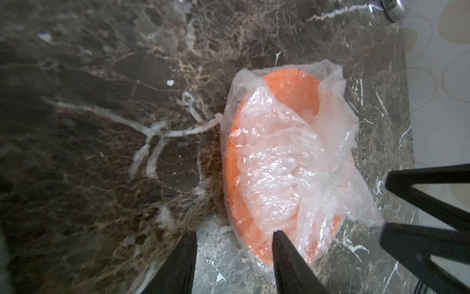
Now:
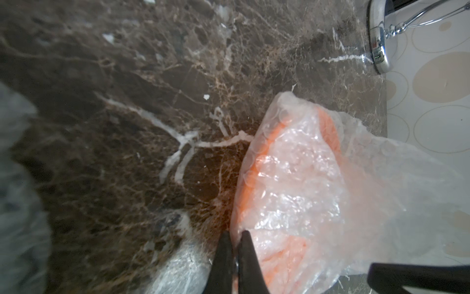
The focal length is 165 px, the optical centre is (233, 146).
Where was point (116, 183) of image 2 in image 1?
[83, 185]
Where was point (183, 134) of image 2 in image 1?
[149, 126]
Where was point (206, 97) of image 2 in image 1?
[170, 83]
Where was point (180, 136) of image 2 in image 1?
[146, 128]
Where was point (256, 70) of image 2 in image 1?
[227, 44]
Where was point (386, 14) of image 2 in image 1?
out of view
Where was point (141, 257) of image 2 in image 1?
[122, 252]
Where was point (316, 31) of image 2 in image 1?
out of view
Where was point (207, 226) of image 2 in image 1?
[191, 216]
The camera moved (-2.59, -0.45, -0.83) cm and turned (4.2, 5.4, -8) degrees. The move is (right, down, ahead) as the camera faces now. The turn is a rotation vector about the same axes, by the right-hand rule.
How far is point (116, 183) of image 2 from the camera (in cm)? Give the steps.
Match in image 1: (83, 185)
Lens distortion: small
With the camera's turn undone = (83, 185) rotated by (-4.2, -5.4, 8) degrees = (43, 177)
Disparity in x = 43 - 116 = -73 px
Pixels from centre = 43 - 233 = -190 px
Depth = (focal length * move right - pixels from centre * move ahead) / disparity = (165 * (-2.59) - (-190) * (-0.83)) / (-73) = (-427.35 - 157.7) / (-73) = -585.05 / (-73) = 8.0 cm
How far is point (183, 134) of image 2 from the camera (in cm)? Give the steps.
Match in image 1: (149, 126)
Lens distortion: small
With the camera's turn undone = (149, 126) rotated by (-4.2, -5.4, 8) degrees = (132, 124)
Disparity in x = 132 - 183 = -51 px
Pixels from centre = 132 - 233 = -101 px
Depth = (focal length * move right - pixels from centre * move ahead) / disparity = (165 * (-2.59) - (-101) * (-0.83)) / (-51) = (-427.35 - 83.83) / (-51) = -511.18 / (-51) = 10.0 cm
